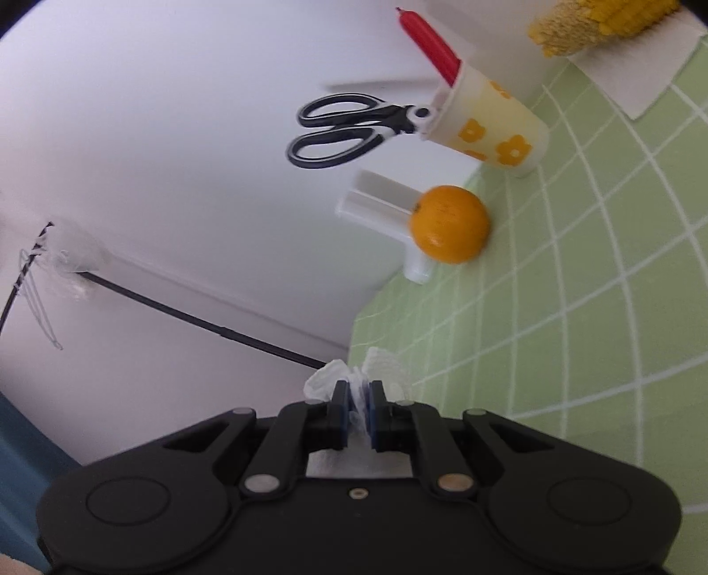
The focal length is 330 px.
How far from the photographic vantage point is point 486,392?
18.2 cm

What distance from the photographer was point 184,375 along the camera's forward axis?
0.746 m

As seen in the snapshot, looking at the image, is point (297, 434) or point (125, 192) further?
point (125, 192)

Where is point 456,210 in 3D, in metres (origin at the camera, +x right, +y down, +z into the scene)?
(0.069, -0.072, 0.225)

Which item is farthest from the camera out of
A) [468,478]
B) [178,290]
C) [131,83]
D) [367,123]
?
[178,290]

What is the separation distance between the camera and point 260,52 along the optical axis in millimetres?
231

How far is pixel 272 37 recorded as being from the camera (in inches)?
8.48

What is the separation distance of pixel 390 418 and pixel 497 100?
0.203m

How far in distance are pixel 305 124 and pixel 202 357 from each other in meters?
0.690

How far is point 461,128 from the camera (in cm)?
18.5

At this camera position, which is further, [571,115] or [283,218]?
[283,218]

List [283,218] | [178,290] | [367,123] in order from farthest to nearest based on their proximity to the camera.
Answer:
[178,290] > [283,218] > [367,123]

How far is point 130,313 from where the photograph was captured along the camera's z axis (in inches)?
28.43

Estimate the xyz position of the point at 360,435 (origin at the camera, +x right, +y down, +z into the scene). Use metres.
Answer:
(-0.001, 0.043, 0.107)

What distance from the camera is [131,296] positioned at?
668mm

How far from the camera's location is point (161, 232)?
0.554 meters

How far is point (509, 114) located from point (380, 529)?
0.232 m

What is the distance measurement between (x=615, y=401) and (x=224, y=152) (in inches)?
17.45

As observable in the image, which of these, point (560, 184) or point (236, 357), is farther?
point (236, 357)

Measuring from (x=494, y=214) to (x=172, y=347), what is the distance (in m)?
0.801

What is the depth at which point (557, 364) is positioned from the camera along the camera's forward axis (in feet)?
0.437

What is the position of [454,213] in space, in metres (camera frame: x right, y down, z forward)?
(0.067, -0.069, 0.225)

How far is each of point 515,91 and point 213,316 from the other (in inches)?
30.12
